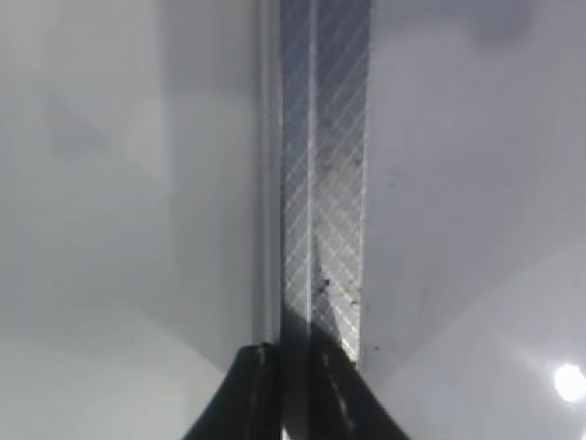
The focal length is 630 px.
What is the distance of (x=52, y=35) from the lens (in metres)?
0.105

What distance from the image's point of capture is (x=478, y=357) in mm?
145

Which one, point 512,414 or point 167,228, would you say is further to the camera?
point 512,414

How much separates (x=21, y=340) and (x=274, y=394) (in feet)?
0.180

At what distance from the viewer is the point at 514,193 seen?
0.134 metres

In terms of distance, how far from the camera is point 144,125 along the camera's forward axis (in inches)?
4.45

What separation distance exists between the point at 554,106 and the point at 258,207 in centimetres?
6.3

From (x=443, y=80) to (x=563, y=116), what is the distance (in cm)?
2.7

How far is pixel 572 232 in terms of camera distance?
14.0 cm

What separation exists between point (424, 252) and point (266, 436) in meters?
0.063

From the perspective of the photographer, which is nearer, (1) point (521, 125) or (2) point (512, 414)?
(1) point (521, 125)

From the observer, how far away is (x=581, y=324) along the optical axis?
0.487 feet

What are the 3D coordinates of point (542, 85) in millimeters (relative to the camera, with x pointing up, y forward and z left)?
(27, 127, -49)

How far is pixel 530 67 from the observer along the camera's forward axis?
126 mm

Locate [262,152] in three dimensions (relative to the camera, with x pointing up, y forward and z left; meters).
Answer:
(0.013, 0.120, 0.006)

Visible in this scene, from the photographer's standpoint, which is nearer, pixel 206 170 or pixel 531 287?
pixel 206 170

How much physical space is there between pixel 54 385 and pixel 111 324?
1.7cm

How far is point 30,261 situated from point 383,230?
69 mm

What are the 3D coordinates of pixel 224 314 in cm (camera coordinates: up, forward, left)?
(-1.9, 12.8, 1.4)

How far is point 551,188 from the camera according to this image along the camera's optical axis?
136mm

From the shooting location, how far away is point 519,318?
145 mm
